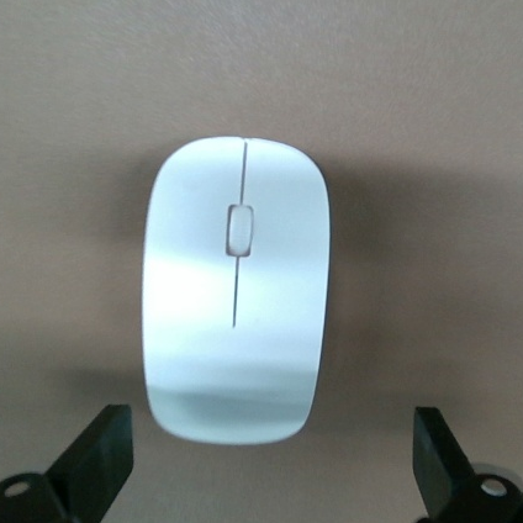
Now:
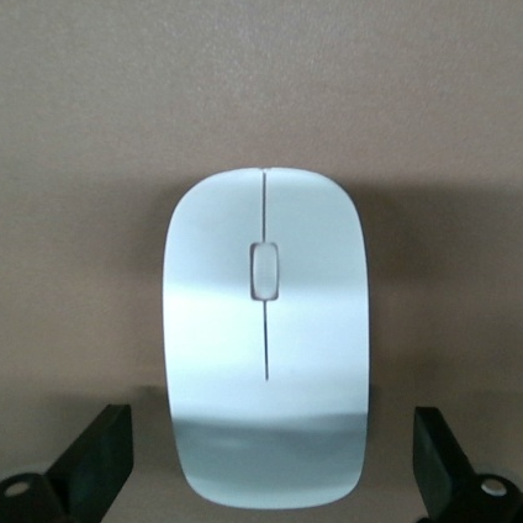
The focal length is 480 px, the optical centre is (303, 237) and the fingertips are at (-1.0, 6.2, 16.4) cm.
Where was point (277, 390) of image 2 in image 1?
[242, 336]
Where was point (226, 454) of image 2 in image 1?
[190, 398]
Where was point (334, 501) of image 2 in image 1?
[282, 440]
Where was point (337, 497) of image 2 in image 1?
[284, 436]
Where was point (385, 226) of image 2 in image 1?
[349, 200]
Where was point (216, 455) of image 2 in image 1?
[181, 399]
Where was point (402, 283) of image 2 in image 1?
[359, 253]
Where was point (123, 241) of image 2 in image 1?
[108, 194]
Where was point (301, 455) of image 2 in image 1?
[257, 398]
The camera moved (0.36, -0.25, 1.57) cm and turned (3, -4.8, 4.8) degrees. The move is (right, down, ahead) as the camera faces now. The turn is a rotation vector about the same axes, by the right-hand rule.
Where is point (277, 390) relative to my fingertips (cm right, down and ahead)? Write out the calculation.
In image 1: (242, 336)
Lens distortion: small
With the camera's turn undone = (242, 336) rotated by (-3, 4.8, -4.8) degrees = (292, 365)
Disparity in y = 365 - 390 = -25 px
Pixels from centre = 365 - 237 = 128 px
Depth = (focal length * move down - pixels from centre * move ahead) / disparity = (480 * (-0.25) - 128 * 1.57) / (-25) = (-120 - 200.96) / (-25) = -320.96 / (-25) = 12.8 cm
Right of the camera = (x - centre x) * depth / focal length = (277 - 303) * 12.8 / 480 = -0.7 cm
Down from the camera = (y - centre y) * depth / focal length = (390 - 237) * 12.8 / 480 = 4.1 cm
From the fingertips = (right, down, depth) - fingertips = (-0.7, 4.1, 12.8) - (-1.0, 6.2, 16.4) = (0.3, -2.1, -3.6) cm
Between the fingers? no
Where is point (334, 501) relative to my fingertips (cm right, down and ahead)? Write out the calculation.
In image 1: (282, 440)
Lens distortion: small
With the camera's turn undone = (282, 440) rotated by (-3, 4.8, -4.8) degrees = (341, 470)
Disparity in y = 470 - 501 = -31 px
Pixels from centre = 470 - 237 = 233 px
Depth = (focal length * move down - pixels from centre * move ahead) / disparity = (480 * (-0.25) - 233 * 1.57) / (-31) = (-120 - 365.81) / (-31) = -485.81 / (-31) = 15.7 cm
Right of the camera = (x - centre x) * depth / focal length = (334 - 303) * 15.7 / 480 = 1.0 cm
Down from the camera = (y - centre y) * depth / focal length = (501 - 237) * 15.7 / 480 = 8.6 cm
From the fingertips = (right, down, depth) - fingertips = (1.0, 8.6, 15.7) - (-1.0, 6.2, 16.4) = (2.0, 2.4, -0.7) cm
Between the fingers? no
